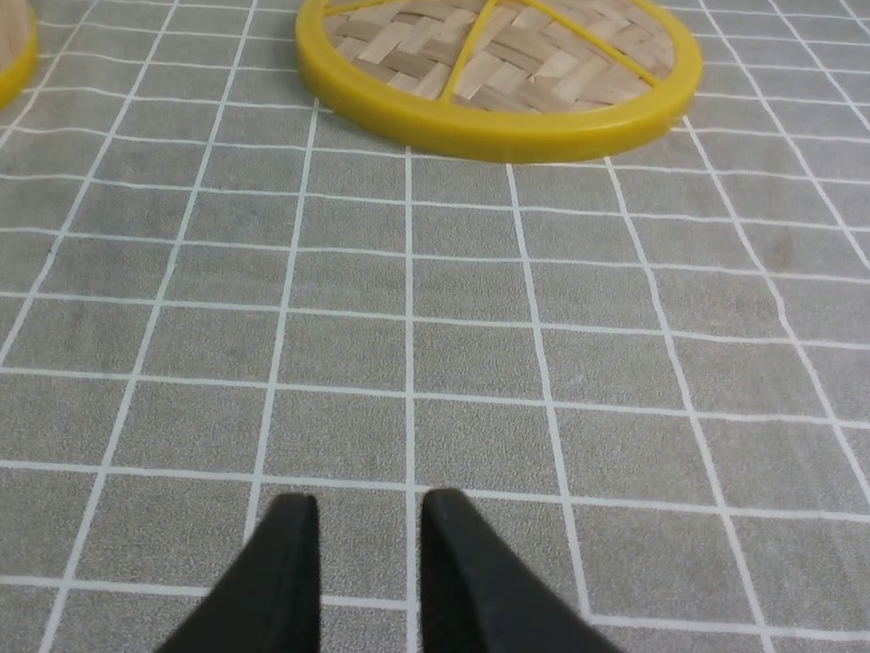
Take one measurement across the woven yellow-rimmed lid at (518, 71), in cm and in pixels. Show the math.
True size ≈ 21.3 cm
Endpoints: (301, 71), (699, 71)
Apparent size = 699 − 301 = 398 px
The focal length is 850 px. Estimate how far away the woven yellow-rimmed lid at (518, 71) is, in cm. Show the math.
Depth = focal length × true size / apparent size = 850 × 21.3 / 398 = 45.5 cm
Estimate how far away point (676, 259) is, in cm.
36.1
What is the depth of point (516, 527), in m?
0.260
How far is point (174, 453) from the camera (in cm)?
27.7
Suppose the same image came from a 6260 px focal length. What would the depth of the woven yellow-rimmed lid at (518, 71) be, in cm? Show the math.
Depth = focal length × true size / apparent size = 6260 × 21.3 / 398 = 335.0 cm
